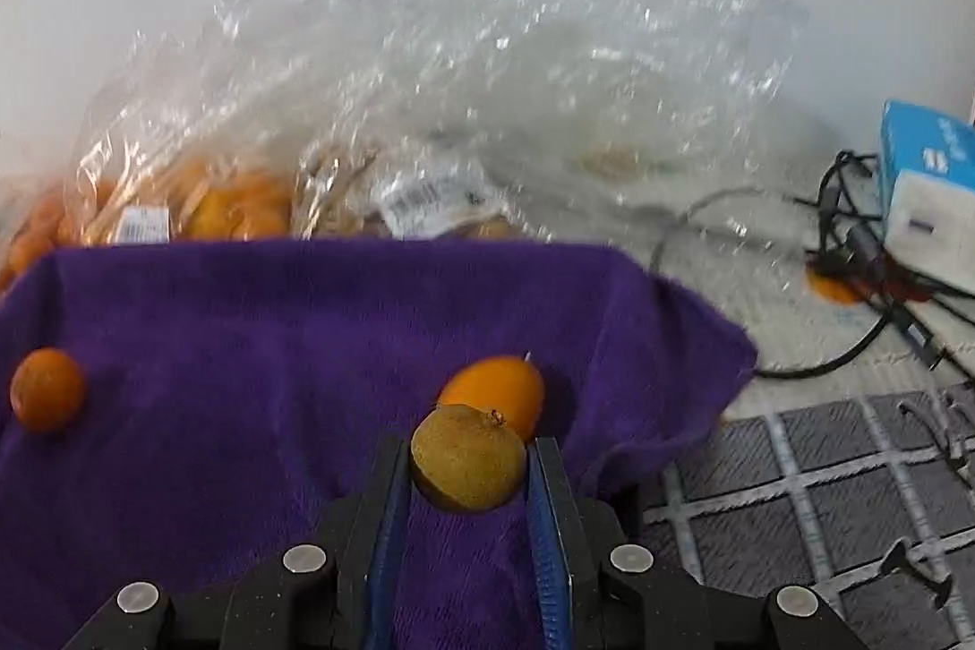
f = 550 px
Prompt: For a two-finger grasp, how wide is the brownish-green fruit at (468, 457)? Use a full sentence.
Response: The span of the brownish-green fruit at (468, 457) from edge to edge is 2.3 centimeters.

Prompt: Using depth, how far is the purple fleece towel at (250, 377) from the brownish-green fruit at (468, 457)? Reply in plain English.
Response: Straight-line distance, the purple fleece towel at (250, 377) to the brownish-green fruit at (468, 457): 14.3 centimeters.

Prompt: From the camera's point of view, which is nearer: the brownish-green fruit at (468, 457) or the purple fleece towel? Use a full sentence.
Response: Between the brownish-green fruit at (468, 457) and the purple fleece towel, the lens is nearest to the brownish-green fruit.

